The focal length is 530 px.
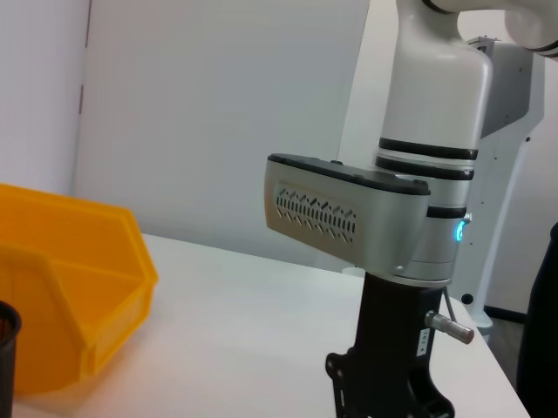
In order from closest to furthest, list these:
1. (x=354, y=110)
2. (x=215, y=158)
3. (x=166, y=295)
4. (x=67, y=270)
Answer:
(x=67, y=270) < (x=166, y=295) < (x=215, y=158) < (x=354, y=110)

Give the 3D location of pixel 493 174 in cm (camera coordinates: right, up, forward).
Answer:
(79.8, 13.2, 193.6)

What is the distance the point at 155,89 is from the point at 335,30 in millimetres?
276

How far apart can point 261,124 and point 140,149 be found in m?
0.191

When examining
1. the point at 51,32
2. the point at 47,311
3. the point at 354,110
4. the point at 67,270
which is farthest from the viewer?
the point at 354,110

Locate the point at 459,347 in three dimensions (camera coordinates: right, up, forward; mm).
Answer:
(211, -154, 607)

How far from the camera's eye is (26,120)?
67.1cm

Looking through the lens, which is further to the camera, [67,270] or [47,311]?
[67,270]

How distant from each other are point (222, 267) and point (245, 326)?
0.549 ft

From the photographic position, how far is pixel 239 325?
56.5 centimetres

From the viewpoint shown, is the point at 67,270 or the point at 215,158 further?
the point at 215,158

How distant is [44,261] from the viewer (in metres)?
0.352

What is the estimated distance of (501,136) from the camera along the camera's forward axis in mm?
1902

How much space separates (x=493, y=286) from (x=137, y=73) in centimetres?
244.2

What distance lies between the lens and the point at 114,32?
0.783m

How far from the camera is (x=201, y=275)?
0.681m

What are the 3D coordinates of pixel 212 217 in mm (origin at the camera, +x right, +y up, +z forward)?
(-95, -10, 831)

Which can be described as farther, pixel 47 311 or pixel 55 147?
pixel 55 147

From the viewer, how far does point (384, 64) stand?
247.9cm

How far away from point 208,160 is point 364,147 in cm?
184.6

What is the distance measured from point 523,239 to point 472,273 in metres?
0.818

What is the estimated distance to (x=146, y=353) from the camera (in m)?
0.480

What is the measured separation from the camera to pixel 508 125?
6.216ft
